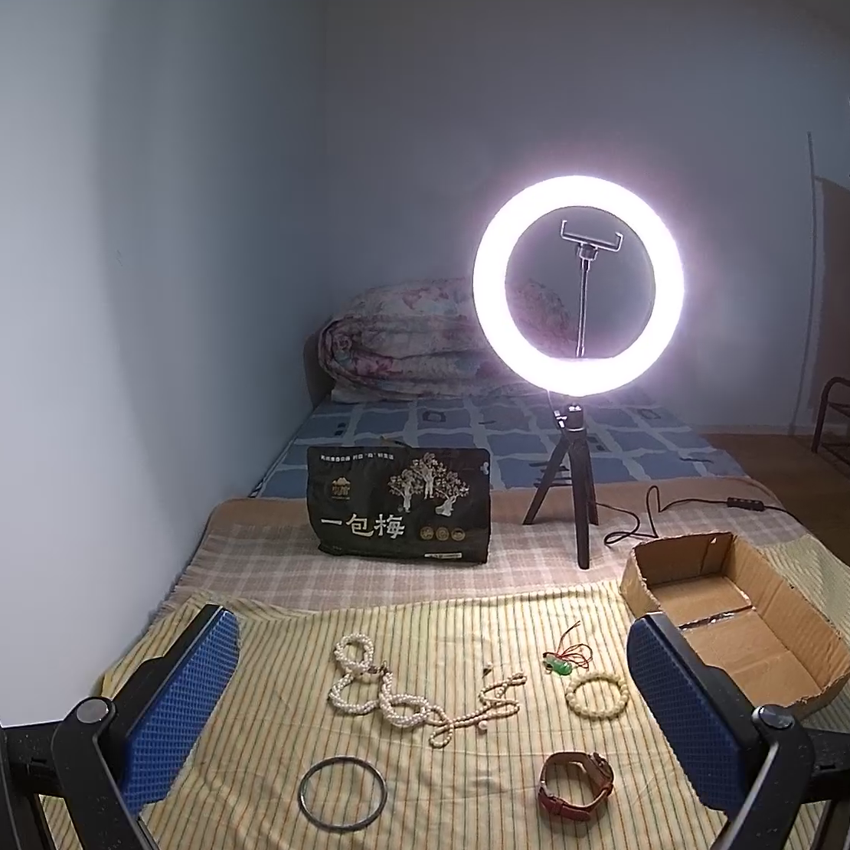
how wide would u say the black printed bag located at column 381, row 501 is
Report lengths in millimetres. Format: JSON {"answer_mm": 145}
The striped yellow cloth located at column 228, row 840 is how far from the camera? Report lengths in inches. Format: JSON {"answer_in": 10.3}
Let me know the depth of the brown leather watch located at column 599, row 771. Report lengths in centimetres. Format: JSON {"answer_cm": 30.3}
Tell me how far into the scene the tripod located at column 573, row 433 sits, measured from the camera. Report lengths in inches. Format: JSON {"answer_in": 22.7}
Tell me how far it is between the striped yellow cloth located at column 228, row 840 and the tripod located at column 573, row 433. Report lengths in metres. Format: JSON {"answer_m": 0.572}
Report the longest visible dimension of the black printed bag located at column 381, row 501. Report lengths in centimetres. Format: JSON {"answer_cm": 23.8}
